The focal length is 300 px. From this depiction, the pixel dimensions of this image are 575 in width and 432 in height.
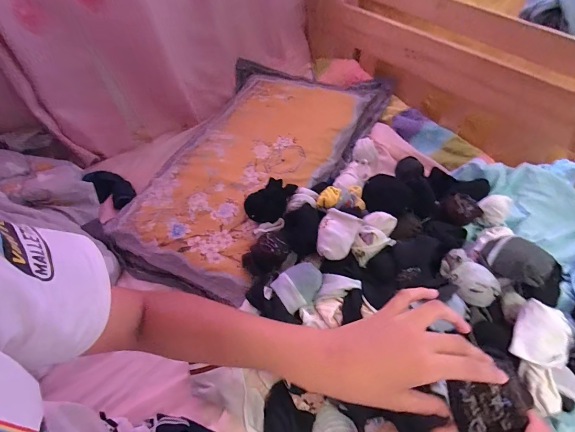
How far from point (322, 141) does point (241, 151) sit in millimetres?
214

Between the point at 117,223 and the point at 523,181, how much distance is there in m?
0.920

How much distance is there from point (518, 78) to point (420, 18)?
1.384 feet

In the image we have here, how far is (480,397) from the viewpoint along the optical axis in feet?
0.893

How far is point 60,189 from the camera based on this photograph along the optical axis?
73.7cm

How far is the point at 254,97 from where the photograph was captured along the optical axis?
0.928 meters

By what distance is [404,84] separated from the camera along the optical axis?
0.859 meters

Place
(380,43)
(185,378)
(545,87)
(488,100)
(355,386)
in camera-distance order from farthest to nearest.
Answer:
(380,43)
(488,100)
(545,87)
(185,378)
(355,386)

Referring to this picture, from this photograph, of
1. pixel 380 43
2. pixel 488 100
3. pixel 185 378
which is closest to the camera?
pixel 185 378

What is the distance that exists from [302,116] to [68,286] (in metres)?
0.750

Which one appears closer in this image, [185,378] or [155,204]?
[185,378]

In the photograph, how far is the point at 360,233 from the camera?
54.7cm

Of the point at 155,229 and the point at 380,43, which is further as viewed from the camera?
the point at 380,43

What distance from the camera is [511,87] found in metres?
0.677

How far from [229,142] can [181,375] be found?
1.858 feet

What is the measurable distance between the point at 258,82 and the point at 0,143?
0.737 m

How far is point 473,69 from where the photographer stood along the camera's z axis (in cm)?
68.6

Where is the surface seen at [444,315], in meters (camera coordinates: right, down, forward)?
(0.153, 0.097, 0.294)

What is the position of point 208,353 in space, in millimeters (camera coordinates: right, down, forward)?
(-85, 147, 325)

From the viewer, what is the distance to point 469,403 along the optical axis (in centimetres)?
27.4

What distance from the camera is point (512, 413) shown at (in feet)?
0.853

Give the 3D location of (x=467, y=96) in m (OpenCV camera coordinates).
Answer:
(0.443, -0.293, 0.742)
